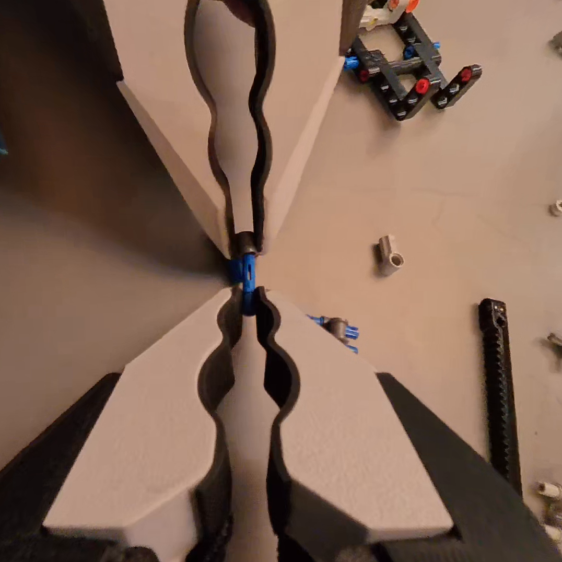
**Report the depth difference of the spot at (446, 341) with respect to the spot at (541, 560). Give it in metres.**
0.128 meters.

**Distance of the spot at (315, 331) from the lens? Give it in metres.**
0.109 meters.

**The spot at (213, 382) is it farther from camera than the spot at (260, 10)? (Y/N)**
N.

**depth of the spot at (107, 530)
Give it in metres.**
0.057 meters.

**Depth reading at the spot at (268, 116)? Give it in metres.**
0.129 meters.

